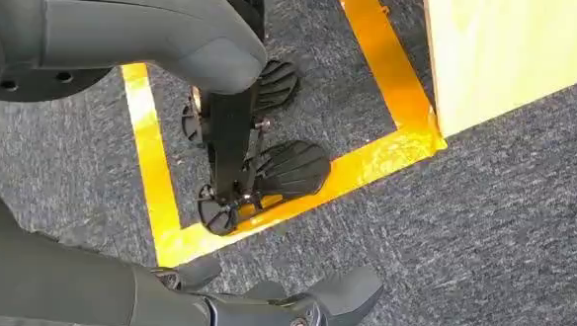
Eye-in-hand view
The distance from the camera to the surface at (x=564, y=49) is 53.7 centimeters.
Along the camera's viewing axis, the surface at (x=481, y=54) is 49.6 centimeters out.
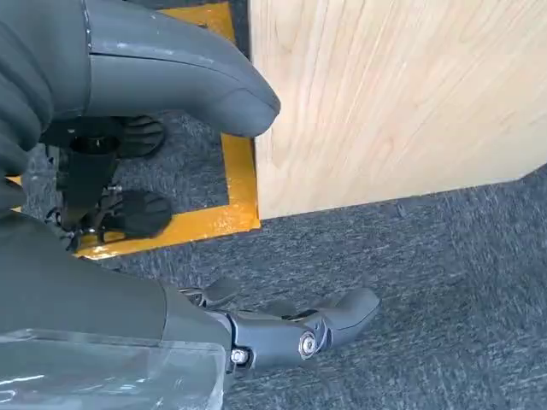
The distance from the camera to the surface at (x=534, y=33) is 34.1 centimeters.
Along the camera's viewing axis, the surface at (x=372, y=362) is 68.3 centimeters out.
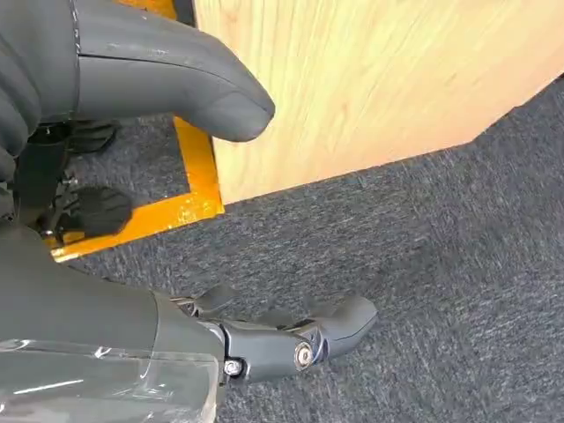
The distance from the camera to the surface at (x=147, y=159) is 78.4 centimeters.
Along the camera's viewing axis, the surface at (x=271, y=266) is 74.9 centimeters out.
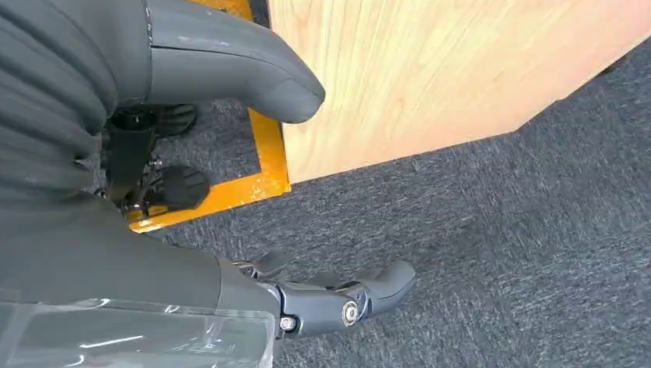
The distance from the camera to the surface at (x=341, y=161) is 71.7 centimeters.
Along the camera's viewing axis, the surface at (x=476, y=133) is 77.6 centimeters out.
